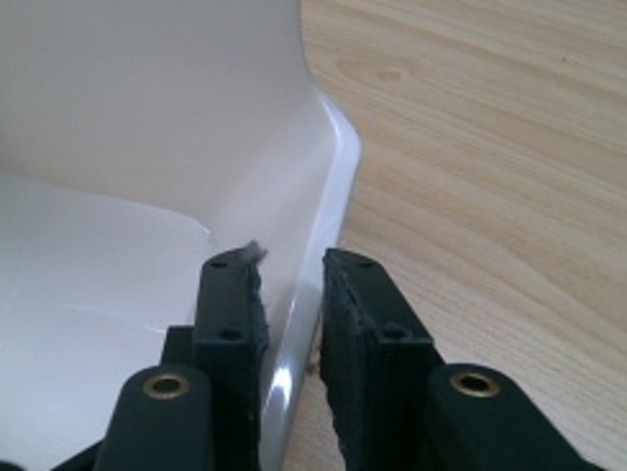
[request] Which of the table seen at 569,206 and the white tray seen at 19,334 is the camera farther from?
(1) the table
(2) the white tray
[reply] (1)
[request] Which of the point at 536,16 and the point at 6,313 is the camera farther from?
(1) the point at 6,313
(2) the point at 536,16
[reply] (2)
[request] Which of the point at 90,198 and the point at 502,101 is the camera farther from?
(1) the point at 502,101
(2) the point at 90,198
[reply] (1)
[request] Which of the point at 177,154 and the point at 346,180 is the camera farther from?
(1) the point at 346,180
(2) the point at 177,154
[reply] (2)
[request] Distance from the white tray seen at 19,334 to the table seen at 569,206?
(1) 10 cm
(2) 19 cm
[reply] (2)
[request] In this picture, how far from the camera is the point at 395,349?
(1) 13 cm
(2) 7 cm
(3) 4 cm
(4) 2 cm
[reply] (2)
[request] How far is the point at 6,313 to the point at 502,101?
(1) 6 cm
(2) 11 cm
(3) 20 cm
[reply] (3)
